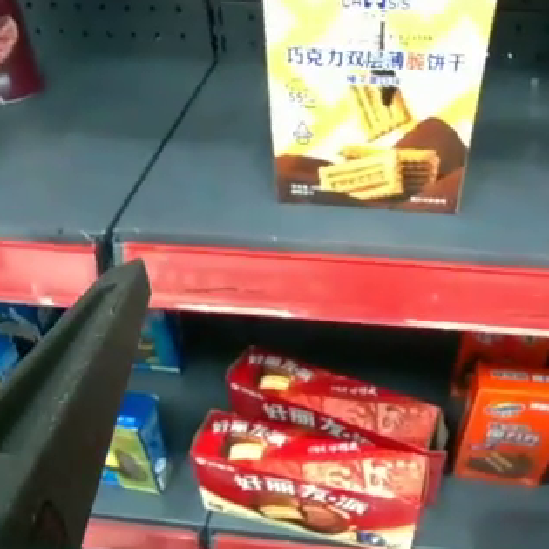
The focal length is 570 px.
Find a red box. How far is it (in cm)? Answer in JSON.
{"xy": [338, 490], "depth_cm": 56.7}
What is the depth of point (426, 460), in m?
0.57
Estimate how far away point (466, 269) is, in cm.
33.5
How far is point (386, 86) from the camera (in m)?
0.31
